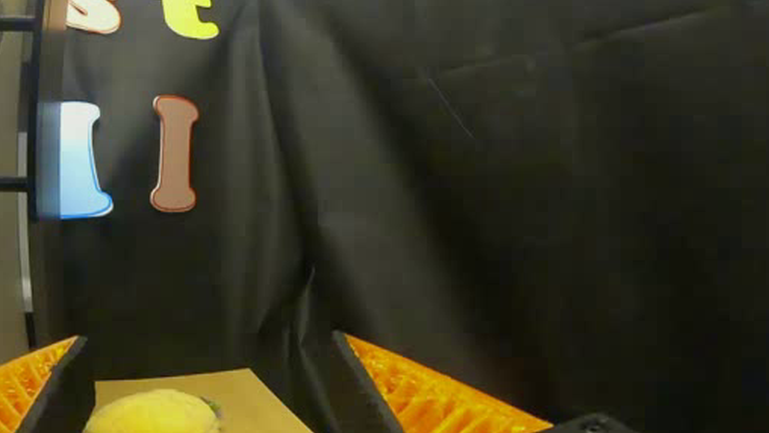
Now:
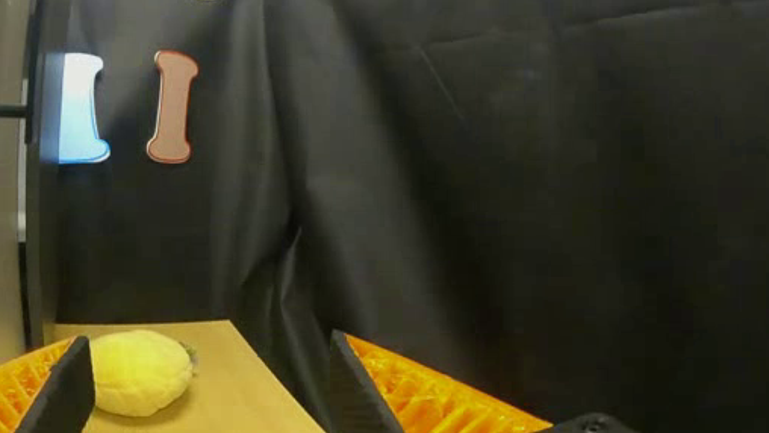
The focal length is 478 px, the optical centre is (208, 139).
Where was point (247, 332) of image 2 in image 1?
[269, 380]
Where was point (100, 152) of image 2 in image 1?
[103, 205]
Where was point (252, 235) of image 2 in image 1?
[265, 279]
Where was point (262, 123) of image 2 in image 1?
[267, 163]
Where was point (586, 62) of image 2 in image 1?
[601, 79]
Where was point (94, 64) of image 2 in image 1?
[91, 112]
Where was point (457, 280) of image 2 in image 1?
[485, 312]
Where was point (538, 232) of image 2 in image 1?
[565, 257]
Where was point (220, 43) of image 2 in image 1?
[219, 83]
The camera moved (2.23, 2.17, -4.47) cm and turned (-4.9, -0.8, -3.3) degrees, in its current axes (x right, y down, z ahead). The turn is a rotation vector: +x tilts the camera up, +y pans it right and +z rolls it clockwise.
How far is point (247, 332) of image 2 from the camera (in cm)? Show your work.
Same point in image 1: (269, 380)
Lens distortion: too large to triangulate
Depth by eye ≈ 115.9 cm
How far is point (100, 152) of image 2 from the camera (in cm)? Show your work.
Same point in image 1: (103, 205)
Lens distortion: too large to triangulate
Depth by eye ≈ 92.9 cm
